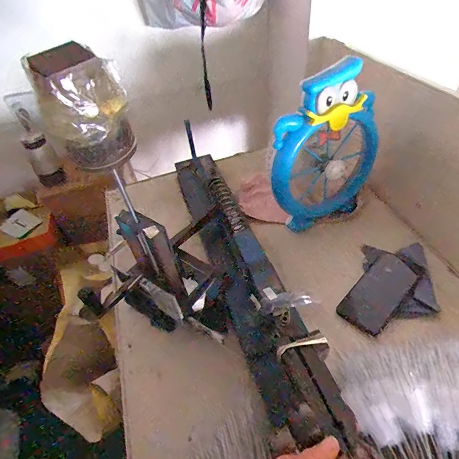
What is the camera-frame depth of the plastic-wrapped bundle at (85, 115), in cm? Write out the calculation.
Edges: (61, 44), (107, 170)
Real size across the view ≈ 10.7 cm
Size in pixels = √((107 − 61)² + (170 − 44)²) = 134 px
Focal length ≈ 320 px
Distance = focal length × real size ÷ size in pixels = 320 × 10.7 ÷ 134 = 25.6 cm
